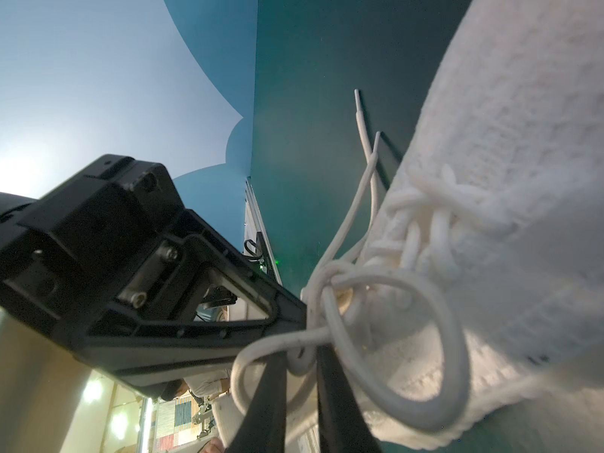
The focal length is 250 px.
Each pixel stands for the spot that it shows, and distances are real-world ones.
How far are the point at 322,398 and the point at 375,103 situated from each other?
15.9 cm

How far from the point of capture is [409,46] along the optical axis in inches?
5.26

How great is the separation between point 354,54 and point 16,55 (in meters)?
0.661

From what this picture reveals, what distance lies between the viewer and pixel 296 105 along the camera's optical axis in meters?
0.310

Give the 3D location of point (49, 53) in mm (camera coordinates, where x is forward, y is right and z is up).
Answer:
(459, -487, 312)

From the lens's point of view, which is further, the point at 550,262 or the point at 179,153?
the point at 179,153

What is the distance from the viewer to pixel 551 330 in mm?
71

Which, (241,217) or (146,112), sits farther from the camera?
(241,217)

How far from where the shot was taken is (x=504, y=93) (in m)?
0.073

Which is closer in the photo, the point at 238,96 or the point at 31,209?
the point at 31,209

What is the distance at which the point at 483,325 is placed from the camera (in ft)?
0.273

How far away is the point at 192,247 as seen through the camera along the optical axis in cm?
13.3

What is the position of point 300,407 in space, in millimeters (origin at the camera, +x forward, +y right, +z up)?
(97, -1, -61)

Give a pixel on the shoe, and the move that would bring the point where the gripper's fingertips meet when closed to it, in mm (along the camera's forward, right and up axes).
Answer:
(541, 197), offset (-34, 62, 50)

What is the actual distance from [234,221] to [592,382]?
0.818m

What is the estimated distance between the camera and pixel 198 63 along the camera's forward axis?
1.744 feet

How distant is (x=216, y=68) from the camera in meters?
0.544

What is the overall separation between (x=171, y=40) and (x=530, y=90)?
0.631m
